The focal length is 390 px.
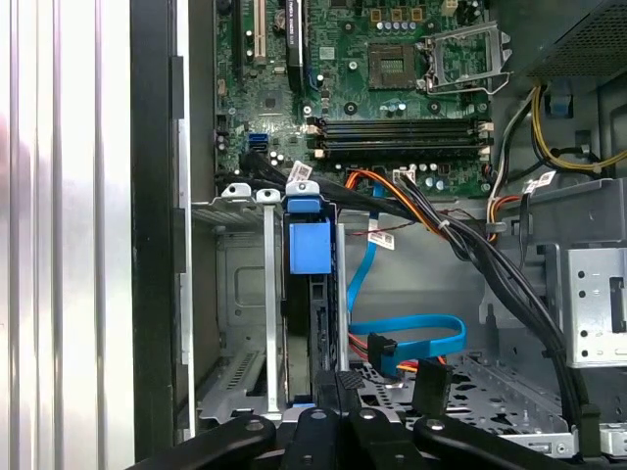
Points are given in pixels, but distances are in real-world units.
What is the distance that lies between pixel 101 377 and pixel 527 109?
1.488ft

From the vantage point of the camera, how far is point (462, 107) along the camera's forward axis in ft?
1.139

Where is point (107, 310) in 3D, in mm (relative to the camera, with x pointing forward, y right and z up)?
(356, -189, -65)

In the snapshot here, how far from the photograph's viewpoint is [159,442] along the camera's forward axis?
0.181 meters

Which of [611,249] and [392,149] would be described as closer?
[611,249]

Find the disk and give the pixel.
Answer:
[312, 250]

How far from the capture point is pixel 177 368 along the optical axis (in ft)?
0.614

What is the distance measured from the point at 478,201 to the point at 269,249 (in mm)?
233

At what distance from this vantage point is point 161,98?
186 millimetres

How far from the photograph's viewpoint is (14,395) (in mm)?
352

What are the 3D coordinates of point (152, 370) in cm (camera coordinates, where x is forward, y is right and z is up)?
(18.2, -7.5, -6.1)

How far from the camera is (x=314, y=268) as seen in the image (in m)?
0.200

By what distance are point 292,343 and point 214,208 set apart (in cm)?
8.8

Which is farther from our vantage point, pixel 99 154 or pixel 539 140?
pixel 99 154

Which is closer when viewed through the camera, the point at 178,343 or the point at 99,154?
the point at 178,343

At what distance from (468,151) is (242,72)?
208 millimetres

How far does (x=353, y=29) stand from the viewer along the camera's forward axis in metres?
0.349

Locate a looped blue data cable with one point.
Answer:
(411,334)

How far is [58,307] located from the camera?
1.167 ft
